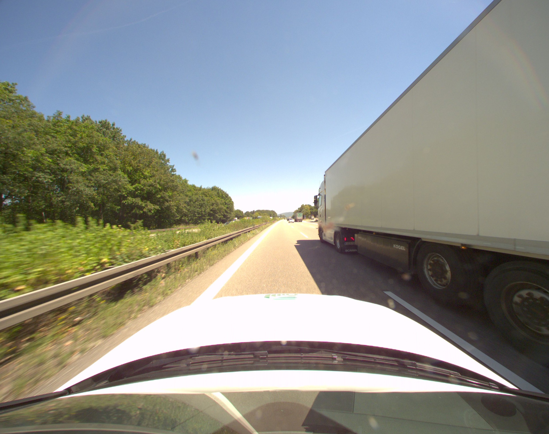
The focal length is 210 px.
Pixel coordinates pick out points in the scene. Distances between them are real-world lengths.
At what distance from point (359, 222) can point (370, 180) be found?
56.2 inches

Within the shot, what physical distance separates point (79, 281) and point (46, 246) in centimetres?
64

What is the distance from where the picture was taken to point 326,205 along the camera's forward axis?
36.6ft

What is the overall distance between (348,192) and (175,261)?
20.1 ft

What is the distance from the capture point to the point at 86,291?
10.2ft

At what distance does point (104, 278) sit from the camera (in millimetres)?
3511

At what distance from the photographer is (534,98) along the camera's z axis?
2022mm

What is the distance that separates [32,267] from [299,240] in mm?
12006

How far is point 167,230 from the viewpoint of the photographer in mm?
7827

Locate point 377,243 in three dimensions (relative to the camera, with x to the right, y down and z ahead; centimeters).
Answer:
(262, 72, 543)

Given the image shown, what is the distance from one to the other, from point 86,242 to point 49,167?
40.3 m

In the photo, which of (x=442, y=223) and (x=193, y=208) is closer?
(x=442, y=223)

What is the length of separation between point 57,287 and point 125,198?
1924 inches

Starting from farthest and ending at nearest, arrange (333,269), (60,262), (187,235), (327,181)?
1. (327,181)
2. (187,235)
3. (333,269)
4. (60,262)

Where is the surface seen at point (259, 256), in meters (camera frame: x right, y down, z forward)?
(-0.74, 1.63, 8.25)

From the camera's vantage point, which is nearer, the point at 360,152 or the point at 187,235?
the point at 360,152

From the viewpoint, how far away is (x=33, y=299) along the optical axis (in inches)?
95.7

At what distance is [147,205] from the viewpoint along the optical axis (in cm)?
3868

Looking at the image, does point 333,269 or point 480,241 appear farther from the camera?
point 333,269

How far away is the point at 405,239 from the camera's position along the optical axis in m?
5.01

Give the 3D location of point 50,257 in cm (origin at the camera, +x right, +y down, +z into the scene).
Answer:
(-329, 59, 297)

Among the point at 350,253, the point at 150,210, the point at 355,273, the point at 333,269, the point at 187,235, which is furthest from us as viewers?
the point at 150,210

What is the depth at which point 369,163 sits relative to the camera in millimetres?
5691
